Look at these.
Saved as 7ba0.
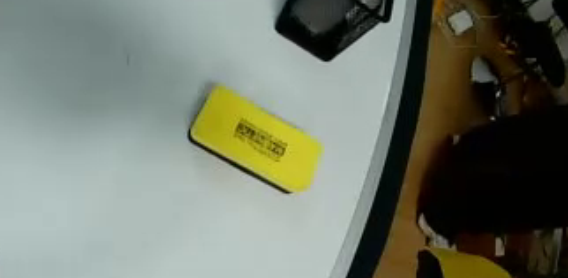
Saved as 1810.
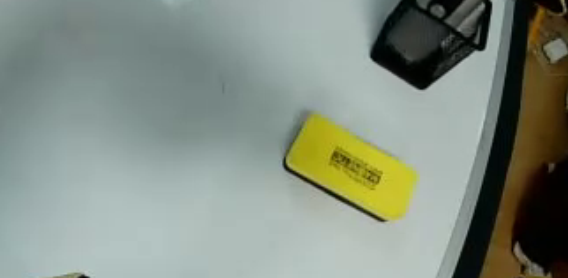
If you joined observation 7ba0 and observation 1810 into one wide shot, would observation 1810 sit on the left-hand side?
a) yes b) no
a
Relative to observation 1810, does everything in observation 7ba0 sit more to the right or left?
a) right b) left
b
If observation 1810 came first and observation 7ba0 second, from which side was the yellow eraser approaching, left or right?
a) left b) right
b
